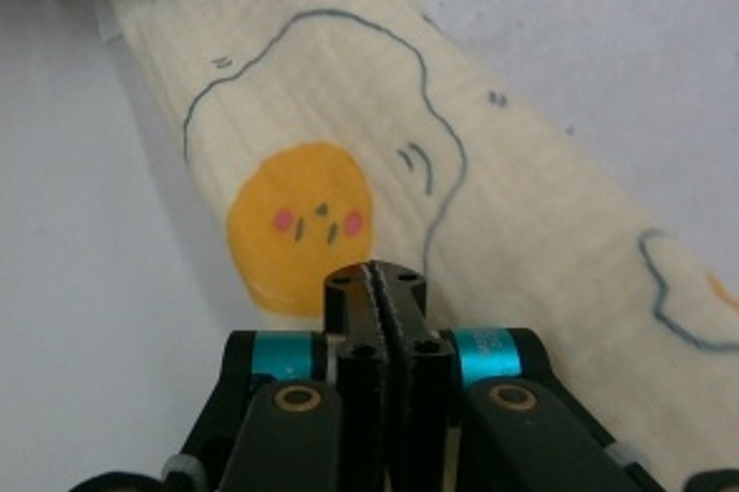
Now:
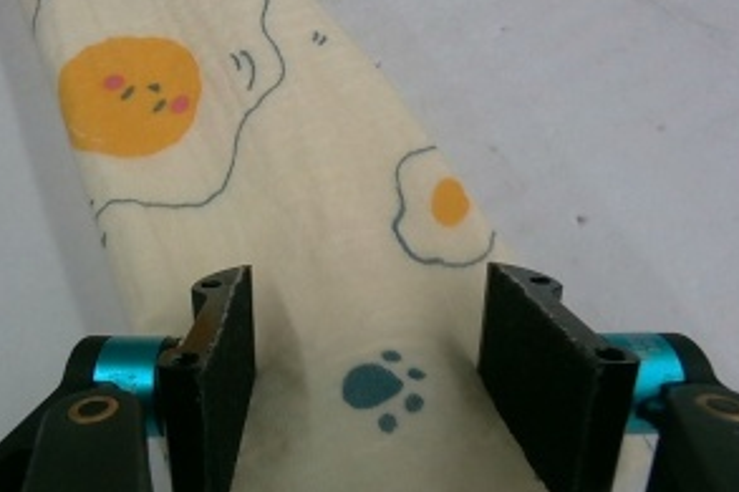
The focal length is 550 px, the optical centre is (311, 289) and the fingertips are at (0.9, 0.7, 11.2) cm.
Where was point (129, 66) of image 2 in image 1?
[291, 192]
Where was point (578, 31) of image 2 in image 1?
out of view
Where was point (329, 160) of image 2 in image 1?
[544, 266]
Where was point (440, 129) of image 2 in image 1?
[670, 213]
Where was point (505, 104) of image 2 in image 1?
out of view
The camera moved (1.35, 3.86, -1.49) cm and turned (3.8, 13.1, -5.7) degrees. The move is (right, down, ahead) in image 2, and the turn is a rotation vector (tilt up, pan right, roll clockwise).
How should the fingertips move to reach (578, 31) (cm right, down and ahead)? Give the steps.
In image 1: out of view, so can't triangulate
Depth: about 15.2 cm
Right of the camera = (x - centre x) * depth / focal length = (578 - 311) * 15.2 / 550 = 7.4 cm
Down from the camera = (y - centre y) * depth / focal length = (31 - 289) * 15.2 / 550 = -7.1 cm
Offset = (right, down, depth) - fingertips = (7.4, -7.1, 15.2) - (0.9, 0.7, 11.2) = (6.5, -7.8, 4.0) cm
Is that point where the fingertips would close? no
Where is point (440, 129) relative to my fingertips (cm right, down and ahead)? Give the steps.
In image 1: (670, 213)
Lens distortion: small
With the camera's turn undone = (670, 213) rotated by (-3.8, -13.1, 5.7) degrees = (514, 282)
Shift in y = 282 - 129 = 153 px
Pixels from centre = 282 - 289 = -7 px
Depth = (focal length * move down - pixels from centre * move ahead) / shift = (550 * 3.86 - (-7) * (-1.49)) / 153 = (2123 - 10.43) / 153 = 2112.57 / 153 = 13.8 cm
Right of the camera = (x - centre x) * depth / focal length = (440 - 311) * 13.8 / 550 = 3.2 cm
Down from the camera = (y - centre y) * depth / focal length = (129 - 289) * 13.8 / 550 = -4.0 cm
Offset = (right, down, depth) - fingertips = (3.2, -4.0, 13.8) - (0.9, 0.7, 11.2) = (2.3, -4.7, 2.6) cm
Is that point where the fingertips would close? no
